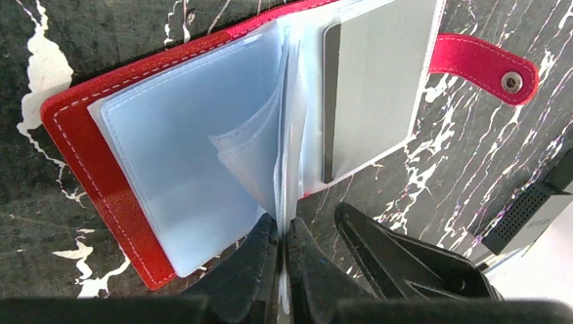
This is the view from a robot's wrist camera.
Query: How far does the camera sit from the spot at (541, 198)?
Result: It's about 0.501 meters away.
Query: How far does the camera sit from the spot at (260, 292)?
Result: It's about 0.081 meters away.
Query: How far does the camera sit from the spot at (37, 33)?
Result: It's about 0.103 meters away.
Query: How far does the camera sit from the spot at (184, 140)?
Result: It's about 0.143 meters away.
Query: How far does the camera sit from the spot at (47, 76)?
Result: It's about 0.111 meters away.
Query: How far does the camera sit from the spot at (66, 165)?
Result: It's about 0.130 meters away.
